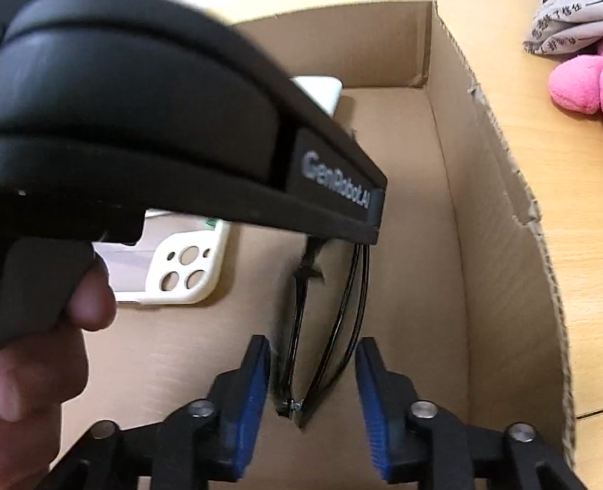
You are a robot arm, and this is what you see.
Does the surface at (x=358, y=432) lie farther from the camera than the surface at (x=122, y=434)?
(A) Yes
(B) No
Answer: (A) Yes
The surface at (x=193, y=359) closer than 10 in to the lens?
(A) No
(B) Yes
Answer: (B) Yes
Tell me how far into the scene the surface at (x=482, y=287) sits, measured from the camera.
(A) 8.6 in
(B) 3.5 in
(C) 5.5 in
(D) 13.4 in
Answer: (C) 5.5 in
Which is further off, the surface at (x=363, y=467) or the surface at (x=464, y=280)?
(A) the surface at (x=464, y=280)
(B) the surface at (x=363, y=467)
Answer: (A) the surface at (x=464, y=280)
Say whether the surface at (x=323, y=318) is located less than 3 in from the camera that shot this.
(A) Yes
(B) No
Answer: (B) No
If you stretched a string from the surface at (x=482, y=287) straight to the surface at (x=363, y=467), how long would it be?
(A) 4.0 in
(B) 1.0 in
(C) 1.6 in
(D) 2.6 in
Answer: (A) 4.0 in
